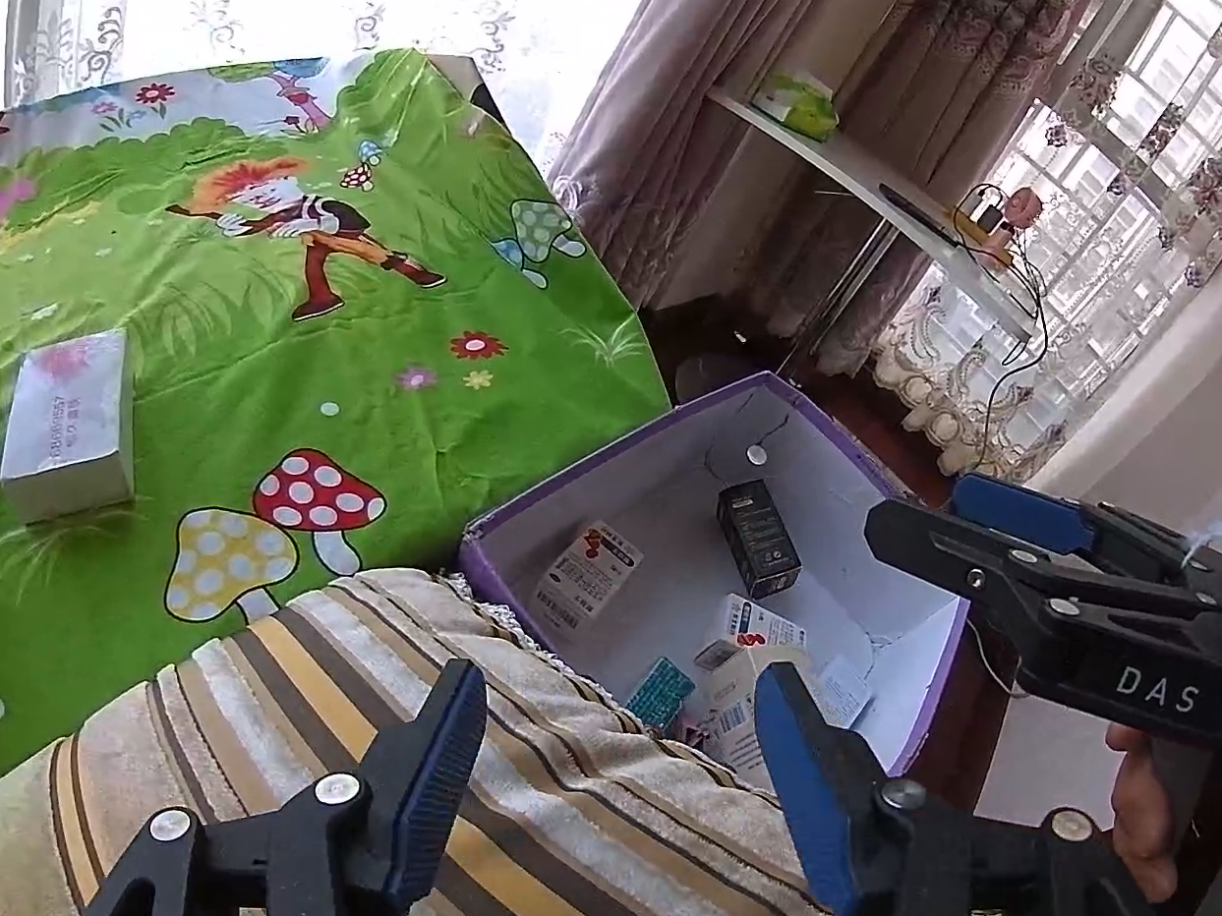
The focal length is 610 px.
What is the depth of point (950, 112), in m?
1.062
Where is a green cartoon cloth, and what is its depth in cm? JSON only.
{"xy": [284, 346], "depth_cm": 30.2}
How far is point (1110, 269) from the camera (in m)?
1.101
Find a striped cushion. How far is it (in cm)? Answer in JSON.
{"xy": [530, 867], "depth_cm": 11.7}
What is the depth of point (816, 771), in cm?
8.2
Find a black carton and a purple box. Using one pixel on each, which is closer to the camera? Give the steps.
Black carton: at (758, 540), depth ≈ 46.8 cm
Purple box: at (618, 454), depth ≈ 35.6 cm
Depths: 35.6 < 46.8
Answer: purple box
